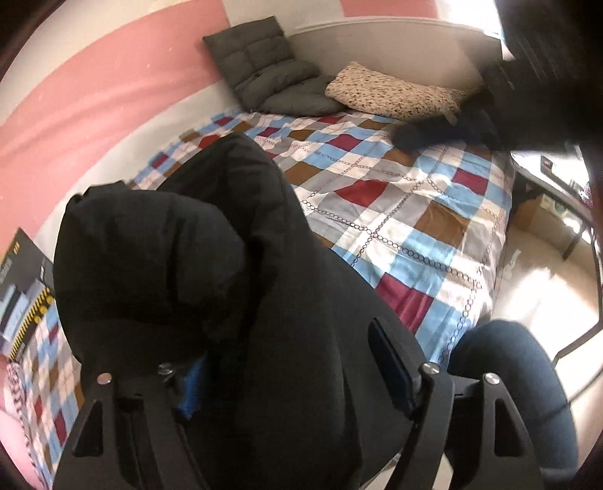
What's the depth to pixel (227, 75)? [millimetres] 684 millimetres
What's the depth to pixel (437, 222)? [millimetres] 279 millimetres
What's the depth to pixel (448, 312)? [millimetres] 201 millimetres
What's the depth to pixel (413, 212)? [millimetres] 303 millimetres
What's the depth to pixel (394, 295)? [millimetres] 239 millimetres
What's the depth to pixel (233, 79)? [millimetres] 702 millimetres
